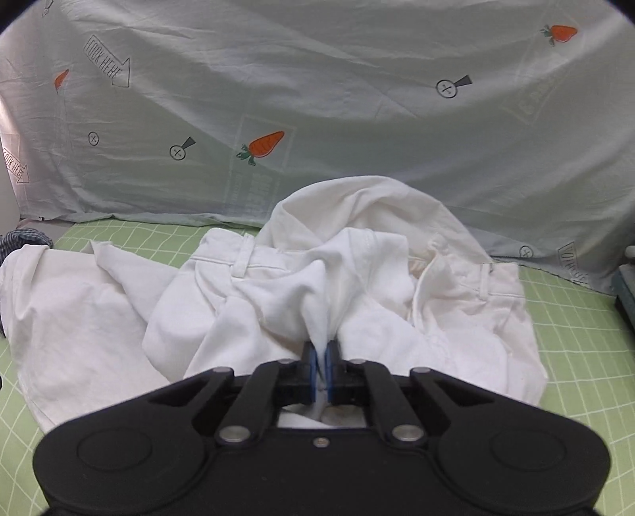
I need to know if point x=279, y=135 is closer than 22 cm to the camera. (yes/no)

no

What's the camera depth reading for point x=461, y=219?

about 43 cm

Taking point x=570, y=355 as the reference, how far behind it is point x=264, y=213 in depth?

about 18 cm

I'm trying to tell which is farther from the camera, point x=156, y=64 or point x=551, y=401.

point x=156, y=64

How far away from the viewer does point x=369, y=215 sit?

about 27 cm

